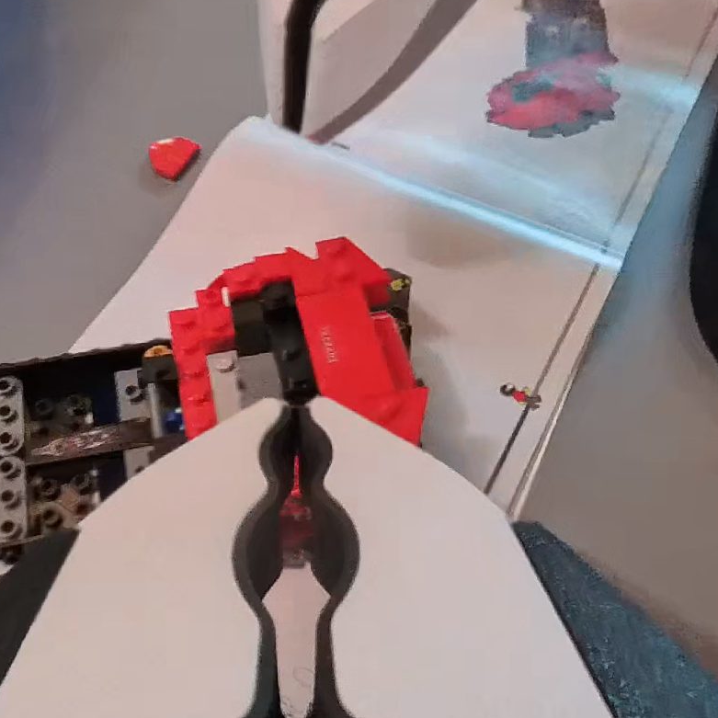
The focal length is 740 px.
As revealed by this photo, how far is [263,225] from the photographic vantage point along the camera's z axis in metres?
0.233

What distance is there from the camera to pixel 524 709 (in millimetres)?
69

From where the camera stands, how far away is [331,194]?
24.4 centimetres

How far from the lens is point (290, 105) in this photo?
0.170 m

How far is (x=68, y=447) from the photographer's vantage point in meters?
0.177

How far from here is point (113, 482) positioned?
7.03 inches

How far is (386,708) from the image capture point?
68mm

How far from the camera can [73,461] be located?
0.585 ft
